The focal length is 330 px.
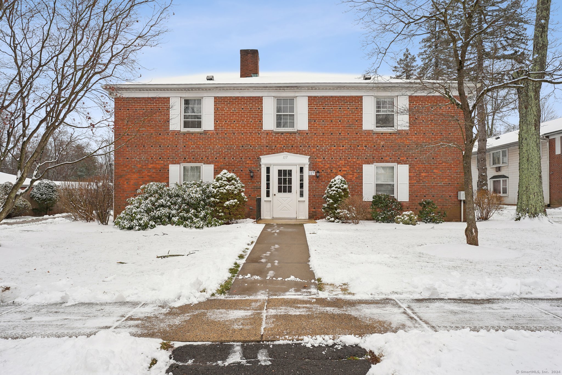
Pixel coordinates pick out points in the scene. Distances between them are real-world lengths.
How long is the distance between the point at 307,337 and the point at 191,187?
1012cm

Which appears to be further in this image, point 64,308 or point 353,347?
point 64,308

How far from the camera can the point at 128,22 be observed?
664 cm

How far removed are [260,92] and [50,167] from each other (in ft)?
30.7

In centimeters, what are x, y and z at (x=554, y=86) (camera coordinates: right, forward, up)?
(586, 709, 217)

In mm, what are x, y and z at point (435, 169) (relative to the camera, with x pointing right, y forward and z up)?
(6419, 13711, 762)

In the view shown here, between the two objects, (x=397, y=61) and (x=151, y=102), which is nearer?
(x=397, y=61)

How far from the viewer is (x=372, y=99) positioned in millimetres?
13773

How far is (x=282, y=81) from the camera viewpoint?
14.2 metres

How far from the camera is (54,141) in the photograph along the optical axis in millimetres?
6668

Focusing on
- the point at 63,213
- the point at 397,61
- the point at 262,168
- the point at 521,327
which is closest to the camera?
the point at 521,327

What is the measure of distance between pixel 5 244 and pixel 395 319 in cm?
878

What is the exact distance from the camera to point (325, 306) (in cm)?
422

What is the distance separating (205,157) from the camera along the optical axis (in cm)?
1401

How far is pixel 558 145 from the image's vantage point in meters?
21.2

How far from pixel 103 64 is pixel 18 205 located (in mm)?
15474

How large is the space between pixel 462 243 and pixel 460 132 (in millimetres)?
7170

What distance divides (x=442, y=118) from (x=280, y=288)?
11.6 meters

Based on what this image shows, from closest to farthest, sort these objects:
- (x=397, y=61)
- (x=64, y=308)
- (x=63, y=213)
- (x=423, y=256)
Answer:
(x=64, y=308) < (x=423, y=256) < (x=397, y=61) < (x=63, y=213)

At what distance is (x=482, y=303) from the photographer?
4258 mm

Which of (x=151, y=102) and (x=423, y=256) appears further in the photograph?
(x=151, y=102)

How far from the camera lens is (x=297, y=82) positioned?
13.7 meters

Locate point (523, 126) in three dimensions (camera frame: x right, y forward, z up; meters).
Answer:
(9.43, 12.86, 2.36)
